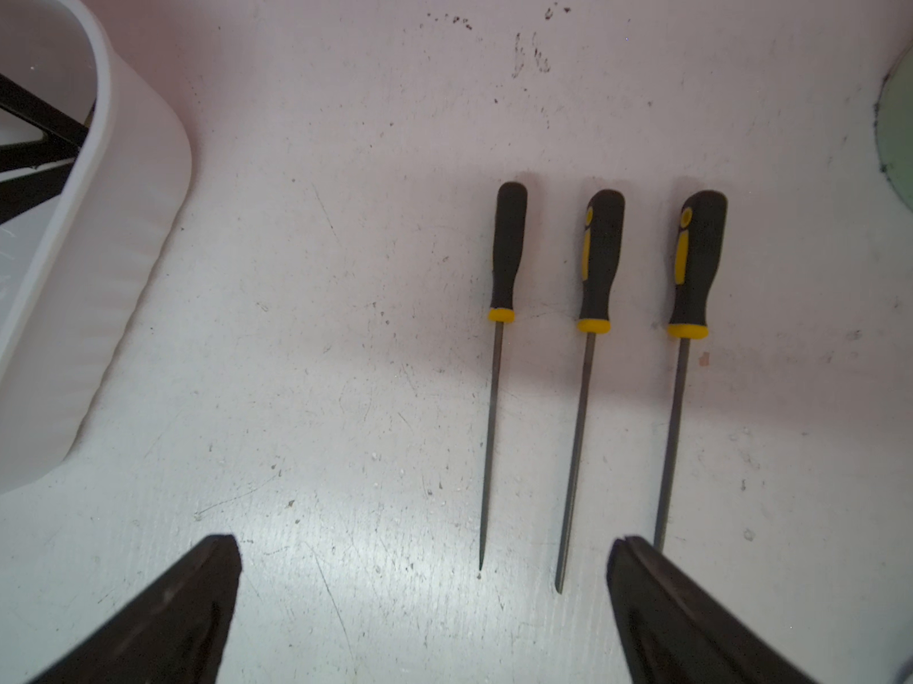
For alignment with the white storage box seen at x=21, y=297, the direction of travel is left.
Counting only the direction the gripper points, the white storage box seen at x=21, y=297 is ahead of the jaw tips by 0.09 m.
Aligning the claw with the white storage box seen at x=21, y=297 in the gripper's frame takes 0.17 m to the left and 0.03 m up.
